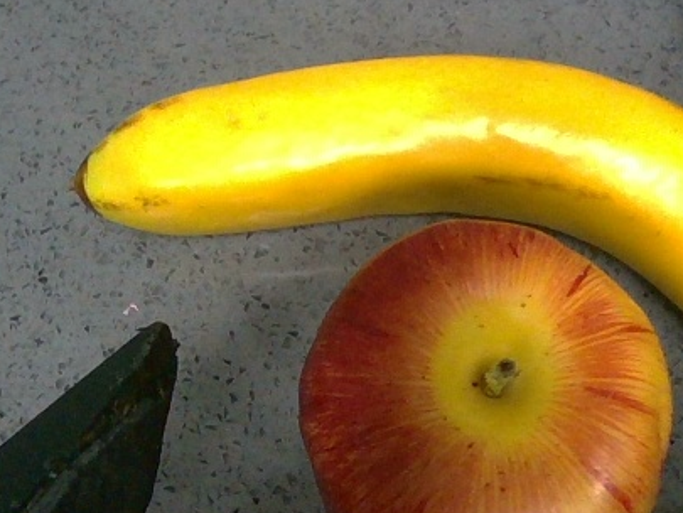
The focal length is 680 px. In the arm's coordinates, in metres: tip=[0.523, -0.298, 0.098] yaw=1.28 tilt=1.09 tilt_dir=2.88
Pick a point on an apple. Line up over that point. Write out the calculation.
Apple: at (486, 400)
Going straight down, the gripper lands at: (442, 353)
Error right in the image ≈ 0.006 m
Error up in the image ≈ -0.007 m
Image right, in the arm's axes = (cos(yaw), sin(yaw)) = (cos(1.28), sin(1.28)) = (0.287, 0.958)
Image up, in the arm's axes = (-sin(yaw), cos(yaw)) = (-0.958, 0.287)
Move = error right × image right + error up × image up = 0.006 × (0.287, 0.958) + (-0.007) × (-0.958, 0.287) = (0.008, 0.004) m
New position = tip + move = (0.523, -0.298) + (0.008, 0.004) = (0.531, -0.294) m
Length of the move = √(0.008² + 0.004²) = 0.009 m
Lined up before the move (within 0.02 m)? 0.009 < 0.02, so yes
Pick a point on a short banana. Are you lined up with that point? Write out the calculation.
Short banana: at (469, 157)
Going straight down, the gripper lands at: (442, 353)
Error right in the image ≈ 0.009 m
Error up in the image ≈ 0.058 m
Image right, in the arm's axes = (cos(yaw), sin(yaw)) = (cos(1.28), sin(1.28)) = (0.287, 0.958)
Image up, in the arm's axes = (-sin(yaw), cos(yaw)) = (-0.958, 0.287)
Move = error right × image right + error up × image up = 0.009 × (0.287, 0.958) + 0.058 × (-0.958, 0.287) = (-0.053, 0.025) m
New position = tip + move = (0.523, -0.298) + (-0.053, 0.025) = (0.470, -0.273) m
Length of the move = √((-0.053)² + 0.025²) = 0.059 m
Lined up (within 0.02 m)? 0.059 ≥ 0.02, so no
